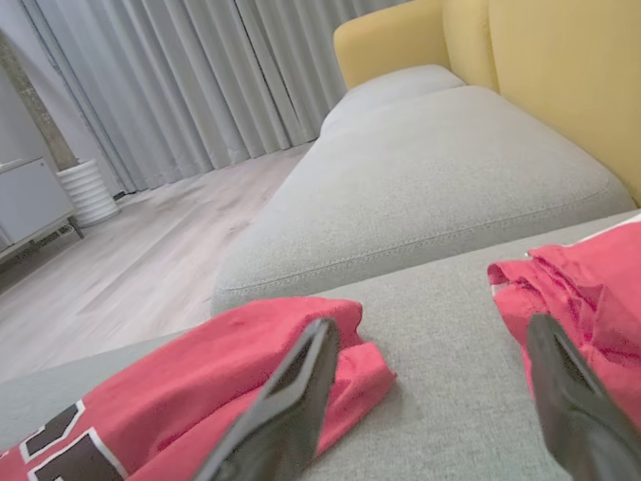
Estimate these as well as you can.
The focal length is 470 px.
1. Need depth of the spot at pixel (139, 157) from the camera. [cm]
397.5 centimetres
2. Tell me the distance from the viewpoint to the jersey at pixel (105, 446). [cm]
20.8 centimetres
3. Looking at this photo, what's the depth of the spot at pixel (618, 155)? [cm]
55.5 centimetres
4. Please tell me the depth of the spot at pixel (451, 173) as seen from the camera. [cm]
61.7 centimetres
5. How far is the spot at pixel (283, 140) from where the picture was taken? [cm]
377.7 centimetres
